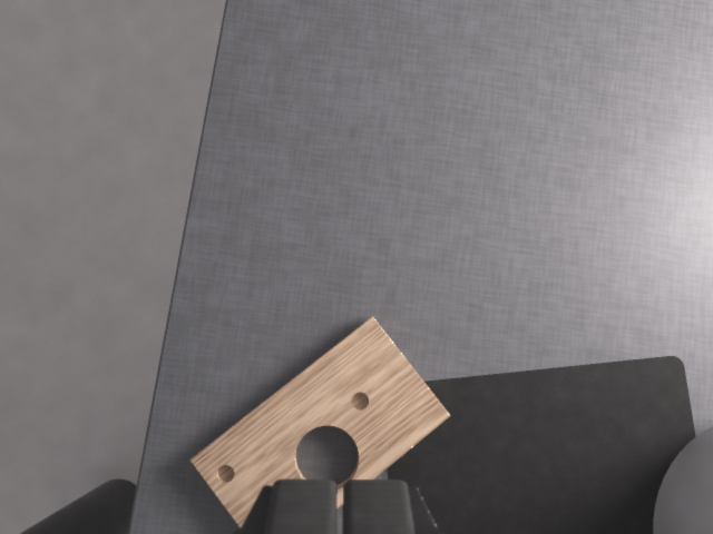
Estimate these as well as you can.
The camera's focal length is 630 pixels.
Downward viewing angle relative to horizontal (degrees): 82 degrees
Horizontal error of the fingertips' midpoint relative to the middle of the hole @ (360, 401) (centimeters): 2.0 centimeters
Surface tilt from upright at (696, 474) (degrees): 6 degrees
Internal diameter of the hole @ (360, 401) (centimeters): 1.2 centimeters
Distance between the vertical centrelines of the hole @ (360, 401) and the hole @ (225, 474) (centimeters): 9.9 centimeters
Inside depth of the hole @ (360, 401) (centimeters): 0.5 centimeters
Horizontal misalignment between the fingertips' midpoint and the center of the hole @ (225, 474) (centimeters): 8.5 centimeters
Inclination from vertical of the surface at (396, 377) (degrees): 90 degrees
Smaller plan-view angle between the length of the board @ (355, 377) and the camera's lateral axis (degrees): 38 degrees
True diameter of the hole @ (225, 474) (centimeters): 1.1 centimeters
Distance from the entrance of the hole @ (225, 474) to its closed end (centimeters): 0.5 centimeters
